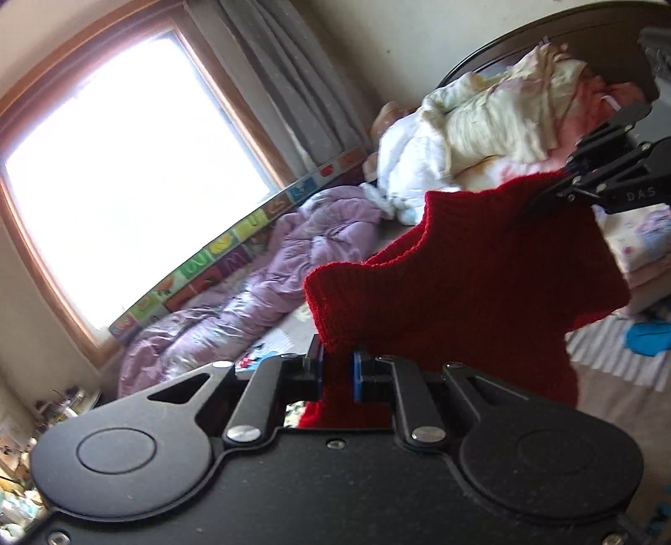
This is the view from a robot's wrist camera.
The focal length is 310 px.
How far is the surface at (395, 146) from where the picture was taken? Use metres. Leave out the unit. -> 1.19
Guess how far the surface at (219, 73) is from the lens. Use metres. Leave out the unit. -> 1.46
If I'm looking through this camera, how far away is the surface at (116, 366)? Use metres. Leave out the unit. -> 1.35
Depth-wise, the surface at (364, 185) or the surface at (245, 343): which comes first? -> surface at (245, 343)
